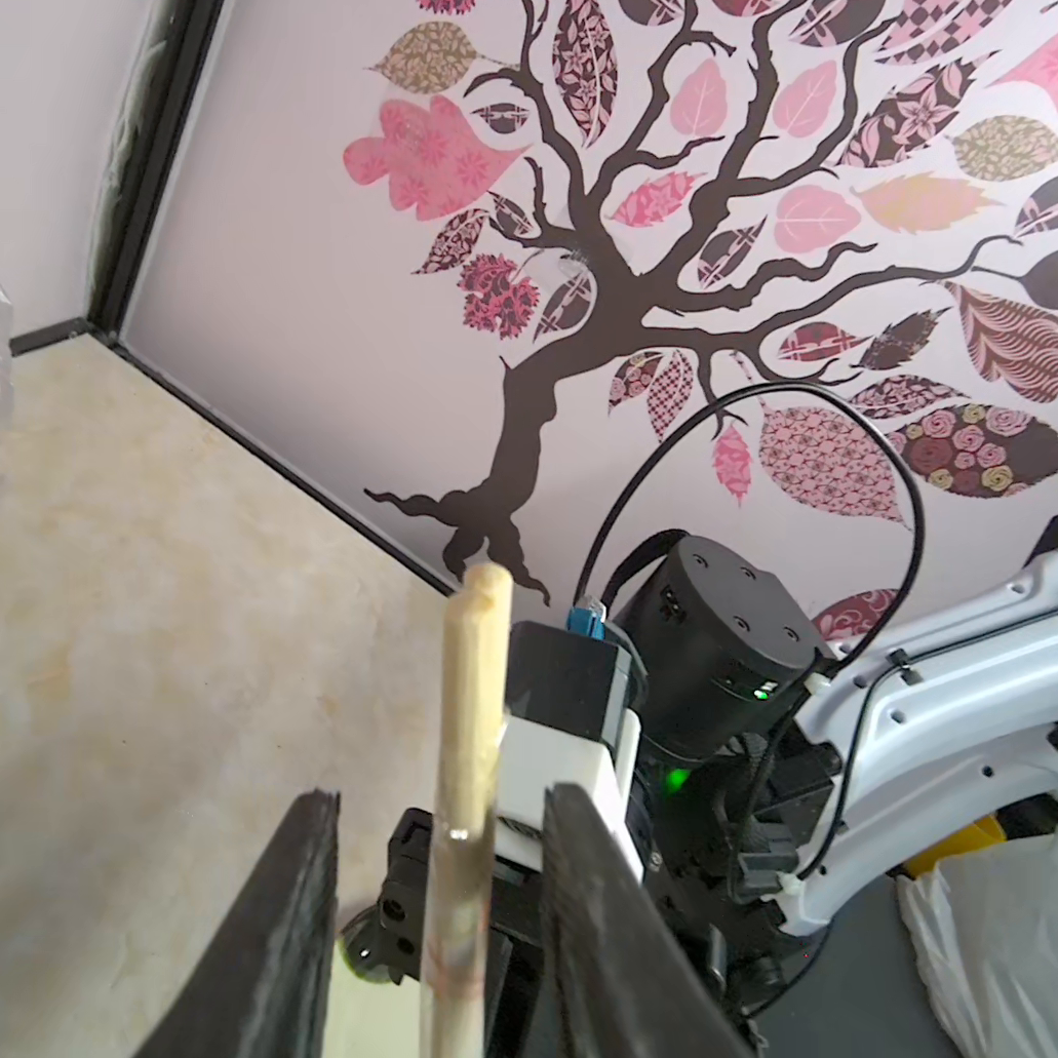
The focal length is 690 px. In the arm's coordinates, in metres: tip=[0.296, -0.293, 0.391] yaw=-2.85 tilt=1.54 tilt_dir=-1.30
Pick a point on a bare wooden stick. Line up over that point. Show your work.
Bare wooden stick: at (475, 660)
Where the gripper would land: (432, 829)
Error right in the image: about -0.006 m (measured parallel to the ground, though from here the point appears right of the landing spot)
Error up in the image: about 0.005 m
Image right, in the arm's axes = (cos(yaw), sin(yaw)) = (cos(-2.85), sin(-2.85)) = (-0.958, -0.287)
Image up, in the arm's axes = (-sin(yaw), cos(yaw)) = (0.287, -0.958)
Move = error right * image right + error up * image up = -0.006 * (-0.958, -0.287) + 0.005 * (0.287, -0.958) = (0.007, -0.003) m
Target = tip + move = (0.296, -0.293) + (0.007, -0.003) = (0.303, -0.296) m
Length of the move = sqrt(0.007^2 + (-0.003)^2) = 0.008 m
Lined up already (within 0.02 m)? 0.008 < 0.02, so yes
